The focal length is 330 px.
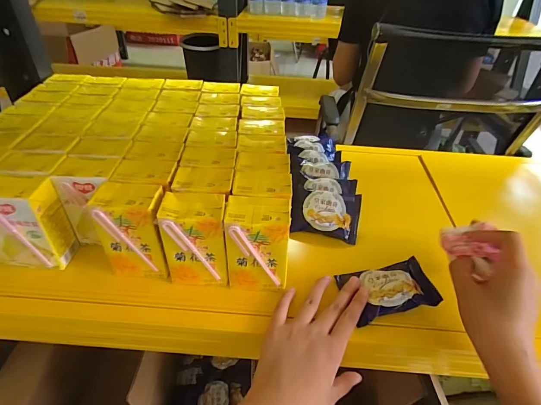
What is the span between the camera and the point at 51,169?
36.7 cm

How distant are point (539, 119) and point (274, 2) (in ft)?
3.516

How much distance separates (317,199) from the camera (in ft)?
1.471

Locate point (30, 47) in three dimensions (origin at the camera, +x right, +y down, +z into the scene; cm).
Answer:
(-38.4, -24.9, 53.4)

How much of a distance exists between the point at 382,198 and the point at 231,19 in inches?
45.43

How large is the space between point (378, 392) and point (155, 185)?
1.425ft

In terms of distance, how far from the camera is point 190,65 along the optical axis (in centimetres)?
153.8

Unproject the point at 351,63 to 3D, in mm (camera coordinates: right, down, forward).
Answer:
(250, -429, 1026)

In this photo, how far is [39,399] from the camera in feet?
1.622

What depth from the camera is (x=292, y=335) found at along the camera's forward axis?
320 millimetres

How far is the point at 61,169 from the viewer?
1.201ft

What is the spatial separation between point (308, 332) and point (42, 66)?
1.948ft

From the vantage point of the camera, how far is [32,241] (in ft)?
1.196

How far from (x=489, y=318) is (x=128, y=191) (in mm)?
361

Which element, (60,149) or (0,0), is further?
(0,0)

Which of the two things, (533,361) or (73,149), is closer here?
(533,361)

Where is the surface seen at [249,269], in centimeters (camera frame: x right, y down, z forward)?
(-2.2, 7.2, 35.8)

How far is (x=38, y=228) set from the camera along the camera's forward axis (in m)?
0.356

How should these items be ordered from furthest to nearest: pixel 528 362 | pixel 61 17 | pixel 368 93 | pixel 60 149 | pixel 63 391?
1. pixel 61 17
2. pixel 368 93
3. pixel 63 391
4. pixel 60 149
5. pixel 528 362

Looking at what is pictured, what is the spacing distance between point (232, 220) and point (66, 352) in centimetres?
46.0

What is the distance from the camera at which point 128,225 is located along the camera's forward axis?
0.339 meters

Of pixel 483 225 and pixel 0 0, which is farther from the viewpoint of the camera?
pixel 0 0

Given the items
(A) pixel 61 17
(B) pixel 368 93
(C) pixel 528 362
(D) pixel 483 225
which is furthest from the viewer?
(A) pixel 61 17
